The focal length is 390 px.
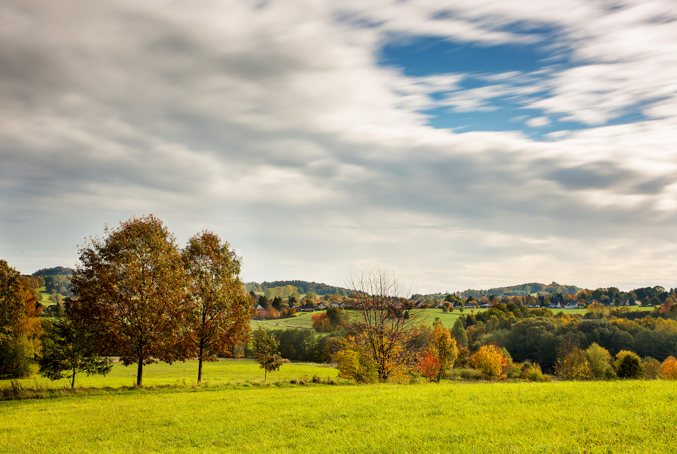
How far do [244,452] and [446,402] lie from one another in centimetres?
746

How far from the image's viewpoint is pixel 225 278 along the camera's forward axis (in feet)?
109

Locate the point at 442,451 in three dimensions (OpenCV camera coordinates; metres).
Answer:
(2.55, 5.52, 9.48)

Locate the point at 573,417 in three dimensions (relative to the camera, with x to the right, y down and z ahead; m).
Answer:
(6.67, 5.40, 10.92)

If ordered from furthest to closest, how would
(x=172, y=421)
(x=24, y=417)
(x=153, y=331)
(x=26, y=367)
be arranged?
(x=26, y=367) > (x=153, y=331) > (x=24, y=417) > (x=172, y=421)

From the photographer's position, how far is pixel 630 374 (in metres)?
41.2

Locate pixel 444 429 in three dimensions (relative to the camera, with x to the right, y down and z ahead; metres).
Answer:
(3.03, 5.79, 11.02)

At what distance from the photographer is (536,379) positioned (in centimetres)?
5847

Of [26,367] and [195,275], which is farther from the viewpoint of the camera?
[26,367]

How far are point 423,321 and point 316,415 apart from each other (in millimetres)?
22617

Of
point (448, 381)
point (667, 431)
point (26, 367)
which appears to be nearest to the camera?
point (667, 431)

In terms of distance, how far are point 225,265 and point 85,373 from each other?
50.7 meters

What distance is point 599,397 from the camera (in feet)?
41.8

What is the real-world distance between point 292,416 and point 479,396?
282 inches

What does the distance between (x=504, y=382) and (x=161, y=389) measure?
2198cm

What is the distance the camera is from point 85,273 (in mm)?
29625

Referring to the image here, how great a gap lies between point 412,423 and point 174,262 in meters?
25.0

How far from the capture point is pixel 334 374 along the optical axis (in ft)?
204

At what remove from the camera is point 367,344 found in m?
32.2

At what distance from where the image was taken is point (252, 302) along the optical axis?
34844 millimetres

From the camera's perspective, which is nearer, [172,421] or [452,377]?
[172,421]

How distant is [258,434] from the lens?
494 inches

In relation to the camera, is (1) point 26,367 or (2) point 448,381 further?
(1) point 26,367
